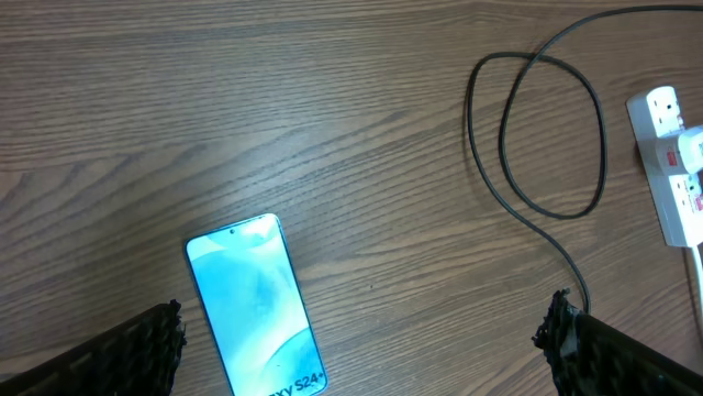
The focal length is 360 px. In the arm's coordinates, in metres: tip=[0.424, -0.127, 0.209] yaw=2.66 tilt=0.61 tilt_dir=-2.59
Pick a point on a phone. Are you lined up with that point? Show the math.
Phone: pixel (247, 287)
Where the gripper would land if lowered straight down: (264, 253)
Gap right in the image ≈ -0.012 m
Gap up in the image ≈ -0.027 m
Image right, in the arm's axes = (cos(yaw), sin(yaw)) = (cos(2.66), sin(2.66)) = (-0.886, 0.463)
Image up, in the arm's axes = (-sin(yaw), cos(yaw)) = (-0.463, -0.886)
Move = gap right · image right + gap up · image up = -0.012 · (-0.886, 0.463) + (-0.027) · (-0.463, -0.886) = (0.023, 0.018) m
Goal = tip + move = (0.424, -0.127) + (0.023, 0.018) = (0.447, -0.109) m
Length of the move = √(0.023² + 0.018²) = 0.029 m
Lined up (within 0.02 m)? 0.029 ≥ 0.02, so no
